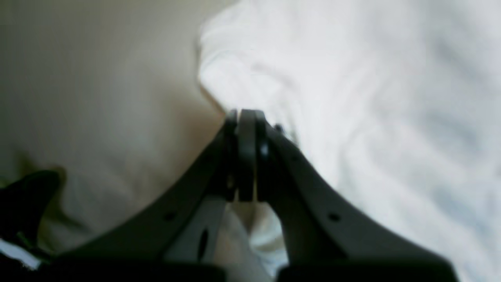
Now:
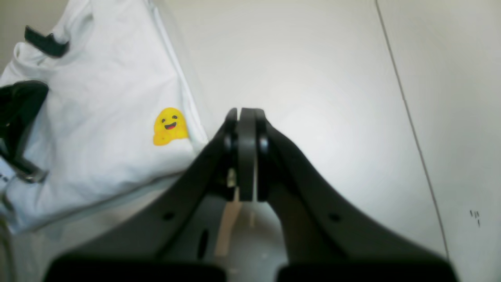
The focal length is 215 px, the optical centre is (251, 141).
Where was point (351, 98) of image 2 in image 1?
out of view
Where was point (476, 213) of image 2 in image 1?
out of view
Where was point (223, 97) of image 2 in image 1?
[496, 42]
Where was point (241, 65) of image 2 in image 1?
out of view
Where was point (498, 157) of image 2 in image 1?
out of view
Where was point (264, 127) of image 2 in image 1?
on the gripper
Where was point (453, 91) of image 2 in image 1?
out of view
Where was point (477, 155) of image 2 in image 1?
out of view
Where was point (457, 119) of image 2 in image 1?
out of view
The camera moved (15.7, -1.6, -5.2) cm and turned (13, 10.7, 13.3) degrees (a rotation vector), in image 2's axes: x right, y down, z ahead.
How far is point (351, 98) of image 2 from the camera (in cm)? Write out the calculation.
Same point in image 1: out of view, so can't triangulate
Depth ≈ 22.7 cm
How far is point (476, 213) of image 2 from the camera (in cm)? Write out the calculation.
Same point in image 1: out of view, so can't triangulate
Depth ≈ 20.3 cm
